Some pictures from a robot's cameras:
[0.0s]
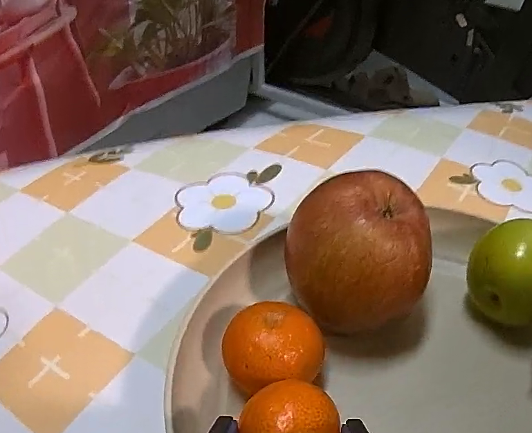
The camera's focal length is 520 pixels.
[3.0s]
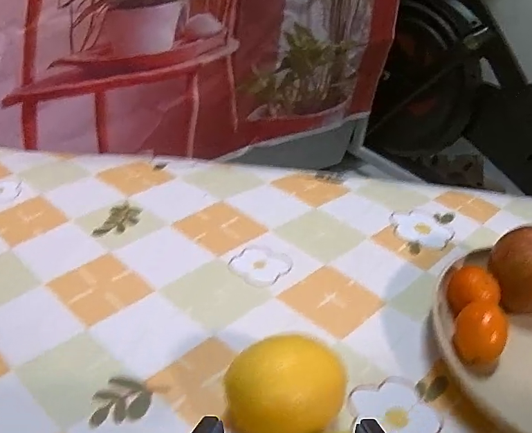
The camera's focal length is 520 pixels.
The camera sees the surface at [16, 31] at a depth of 25.4 inches.
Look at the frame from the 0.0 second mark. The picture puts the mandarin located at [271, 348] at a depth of 6.9 inches.
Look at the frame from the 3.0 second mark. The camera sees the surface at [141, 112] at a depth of 34.7 inches.
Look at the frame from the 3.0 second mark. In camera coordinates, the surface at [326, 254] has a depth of 15.4 inches.
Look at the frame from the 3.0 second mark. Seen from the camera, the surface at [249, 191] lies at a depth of 17.9 inches.
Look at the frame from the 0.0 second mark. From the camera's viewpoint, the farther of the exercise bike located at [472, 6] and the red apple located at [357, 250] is the exercise bike.
